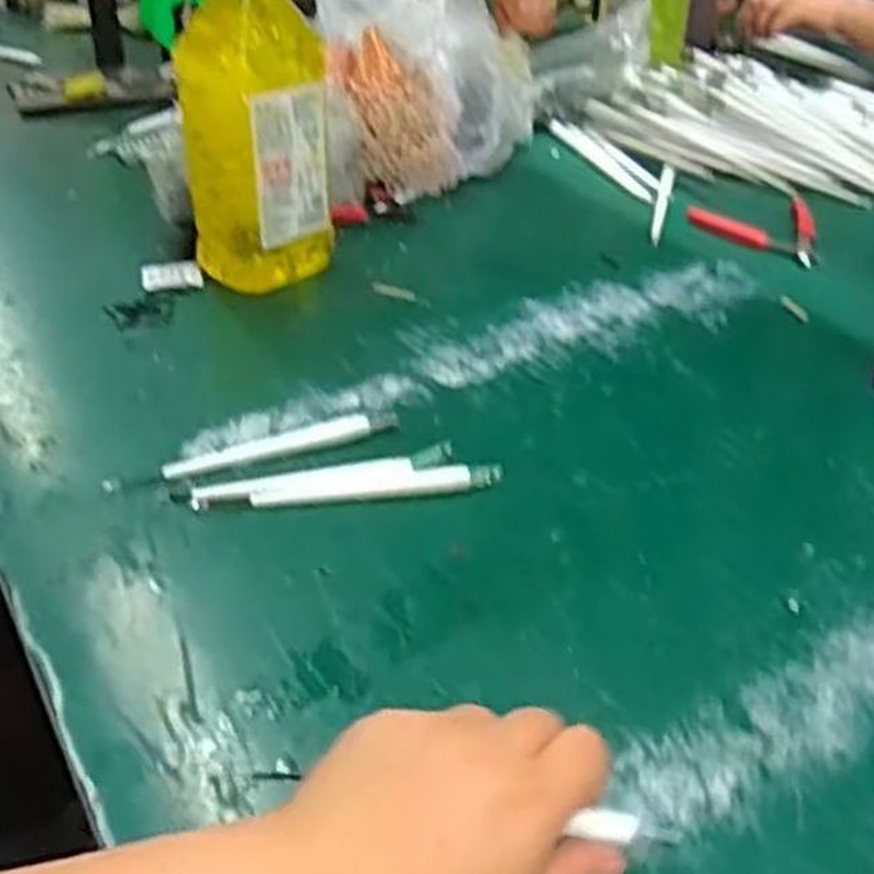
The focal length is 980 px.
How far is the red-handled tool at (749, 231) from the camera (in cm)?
82.0
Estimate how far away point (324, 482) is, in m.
0.51
